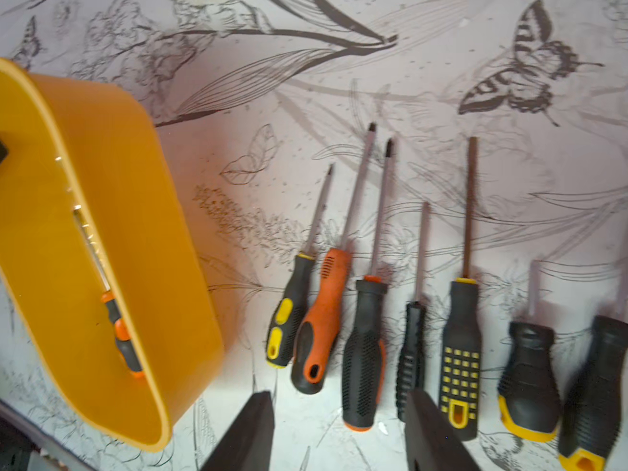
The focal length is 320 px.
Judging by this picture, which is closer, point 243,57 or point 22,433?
point 243,57

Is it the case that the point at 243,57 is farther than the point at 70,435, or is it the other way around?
the point at 70,435

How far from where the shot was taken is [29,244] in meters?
0.293

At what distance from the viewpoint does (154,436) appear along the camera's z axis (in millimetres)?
237

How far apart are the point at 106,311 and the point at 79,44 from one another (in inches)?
12.59

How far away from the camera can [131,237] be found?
0.660ft

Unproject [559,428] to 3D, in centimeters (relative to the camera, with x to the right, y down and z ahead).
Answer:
(15.0, 10.9, 18.8)

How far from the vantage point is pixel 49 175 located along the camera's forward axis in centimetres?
29.4

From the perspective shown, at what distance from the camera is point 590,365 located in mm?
181

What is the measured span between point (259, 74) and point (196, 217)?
0.466 feet

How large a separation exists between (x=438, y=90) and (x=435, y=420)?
23.2cm

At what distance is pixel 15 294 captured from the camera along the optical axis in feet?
0.927

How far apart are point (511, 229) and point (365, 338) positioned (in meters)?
0.124

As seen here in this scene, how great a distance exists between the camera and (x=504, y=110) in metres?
0.223

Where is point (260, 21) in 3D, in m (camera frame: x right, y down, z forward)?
(-0.051, -0.196, 0.317)

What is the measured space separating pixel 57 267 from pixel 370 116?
30.2 centimetres

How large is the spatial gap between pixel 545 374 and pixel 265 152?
26.2 centimetres

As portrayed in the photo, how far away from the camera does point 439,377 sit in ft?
0.683

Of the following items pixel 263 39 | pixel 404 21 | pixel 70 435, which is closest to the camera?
pixel 404 21

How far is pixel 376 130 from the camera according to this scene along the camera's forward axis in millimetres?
260

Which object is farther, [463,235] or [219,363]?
[219,363]

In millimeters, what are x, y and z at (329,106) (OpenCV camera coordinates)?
(14, -105, 280)

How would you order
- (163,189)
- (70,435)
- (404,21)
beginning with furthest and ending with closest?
(70,435), (404,21), (163,189)
